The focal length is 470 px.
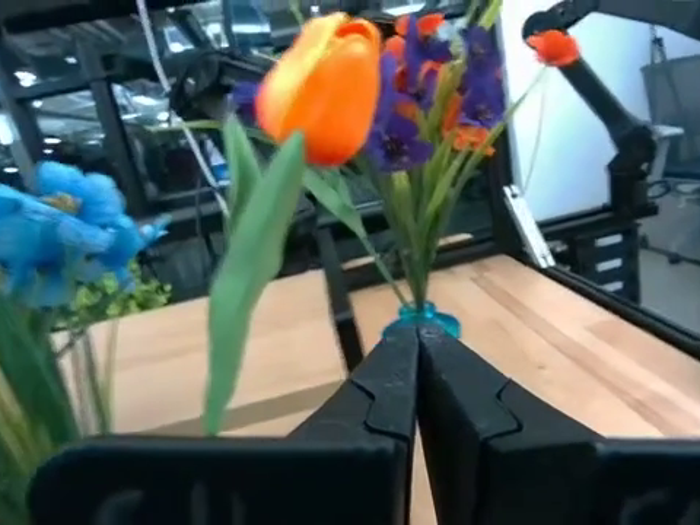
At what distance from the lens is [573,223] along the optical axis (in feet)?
2.717

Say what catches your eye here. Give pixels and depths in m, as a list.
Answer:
- orange tulip [327, 88]: 0.136 m

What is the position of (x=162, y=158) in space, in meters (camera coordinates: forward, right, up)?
(1.203, -0.471, 0.262)

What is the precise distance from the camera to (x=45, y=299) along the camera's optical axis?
171mm

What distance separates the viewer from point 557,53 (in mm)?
327

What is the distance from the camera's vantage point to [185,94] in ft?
2.488

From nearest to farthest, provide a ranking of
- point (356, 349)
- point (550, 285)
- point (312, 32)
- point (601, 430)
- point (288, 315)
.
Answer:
1. point (312, 32)
2. point (356, 349)
3. point (288, 315)
4. point (601, 430)
5. point (550, 285)

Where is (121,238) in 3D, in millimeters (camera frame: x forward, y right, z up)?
(172, -82, 9)

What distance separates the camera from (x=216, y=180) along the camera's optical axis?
1.098m

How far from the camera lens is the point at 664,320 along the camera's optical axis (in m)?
0.488

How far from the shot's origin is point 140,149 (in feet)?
3.872

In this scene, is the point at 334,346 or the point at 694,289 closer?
the point at 334,346

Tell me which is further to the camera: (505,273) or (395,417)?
(505,273)

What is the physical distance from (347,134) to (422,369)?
86 millimetres

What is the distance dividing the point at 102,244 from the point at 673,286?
286.1cm

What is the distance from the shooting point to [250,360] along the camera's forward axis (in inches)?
10.68

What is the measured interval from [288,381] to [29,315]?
11.6 centimetres

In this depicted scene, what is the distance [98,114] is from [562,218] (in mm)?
1045
